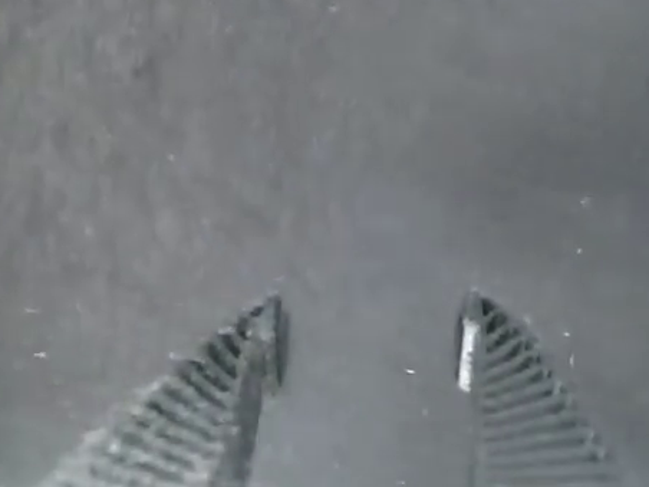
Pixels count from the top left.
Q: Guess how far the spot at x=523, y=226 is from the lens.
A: Somewhere near 182 mm.
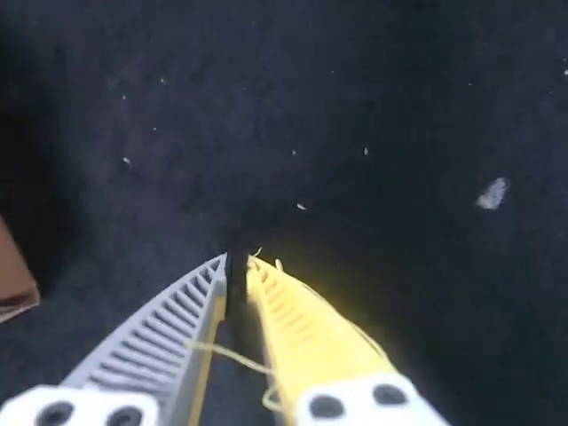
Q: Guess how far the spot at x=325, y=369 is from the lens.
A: Somewhere near 84 mm.
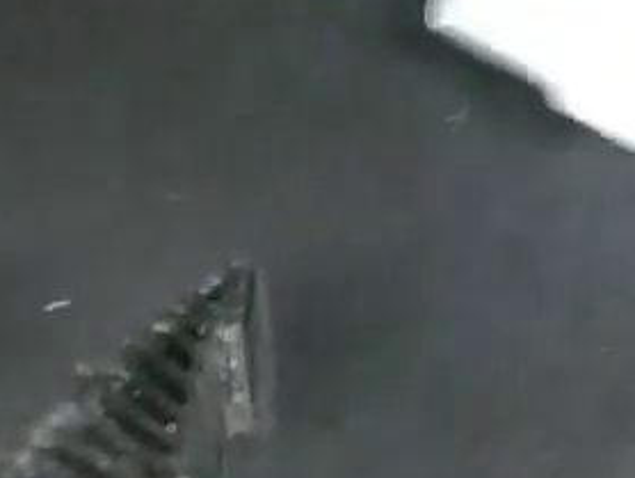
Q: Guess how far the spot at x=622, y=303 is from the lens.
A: Somewhere near 196 mm.
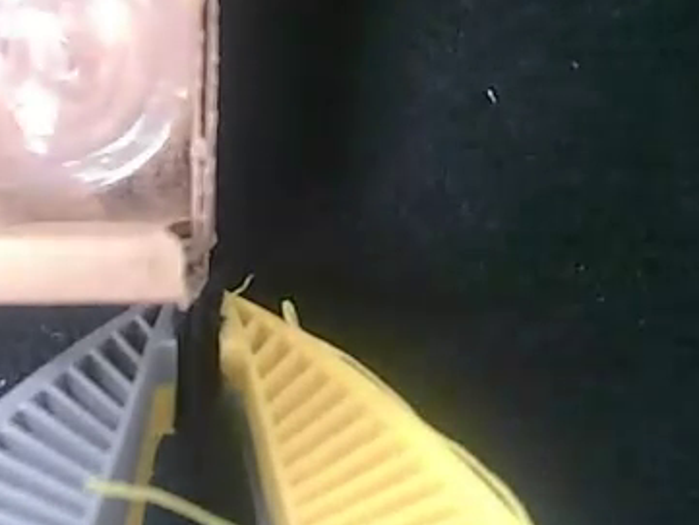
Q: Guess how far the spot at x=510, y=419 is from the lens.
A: Somewhere near 143 mm.
